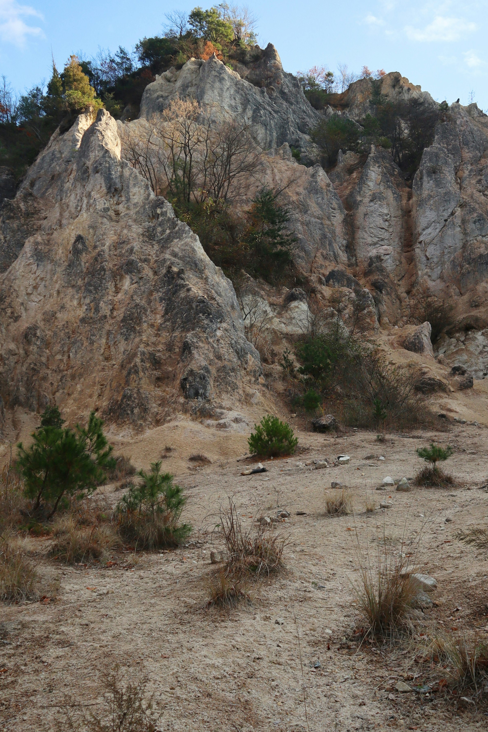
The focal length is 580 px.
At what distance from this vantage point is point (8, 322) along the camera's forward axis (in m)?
17.0

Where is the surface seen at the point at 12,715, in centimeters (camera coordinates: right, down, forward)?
(-100, 152, 275)

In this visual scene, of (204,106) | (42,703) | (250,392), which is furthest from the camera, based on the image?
(204,106)

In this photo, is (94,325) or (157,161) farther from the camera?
(157,161)

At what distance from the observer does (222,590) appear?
13.2 ft

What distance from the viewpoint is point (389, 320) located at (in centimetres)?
2337

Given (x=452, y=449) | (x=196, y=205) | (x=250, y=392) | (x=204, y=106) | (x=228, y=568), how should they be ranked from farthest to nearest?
(x=204, y=106) > (x=196, y=205) > (x=250, y=392) > (x=452, y=449) > (x=228, y=568)

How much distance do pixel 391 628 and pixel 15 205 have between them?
19.7 metres

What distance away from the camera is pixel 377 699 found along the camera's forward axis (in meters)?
2.71

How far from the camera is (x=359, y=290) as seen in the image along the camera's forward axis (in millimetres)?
22363

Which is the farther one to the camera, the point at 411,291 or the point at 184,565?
the point at 411,291

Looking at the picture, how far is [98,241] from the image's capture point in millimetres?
17244

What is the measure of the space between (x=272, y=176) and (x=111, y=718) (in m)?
25.5

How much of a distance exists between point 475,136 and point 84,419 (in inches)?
929

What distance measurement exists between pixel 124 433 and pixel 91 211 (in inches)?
310

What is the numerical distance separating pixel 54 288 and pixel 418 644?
15.8 m

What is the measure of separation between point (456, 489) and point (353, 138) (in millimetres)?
26306

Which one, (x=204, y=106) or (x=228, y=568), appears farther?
(x=204, y=106)

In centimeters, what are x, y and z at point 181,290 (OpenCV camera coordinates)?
(-163, -206, 1549)

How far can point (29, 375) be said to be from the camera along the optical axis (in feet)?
52.4

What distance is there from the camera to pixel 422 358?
19841mm

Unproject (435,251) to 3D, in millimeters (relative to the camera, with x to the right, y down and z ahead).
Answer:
(8469, -5081, 24970)

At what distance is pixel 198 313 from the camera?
15.1 m
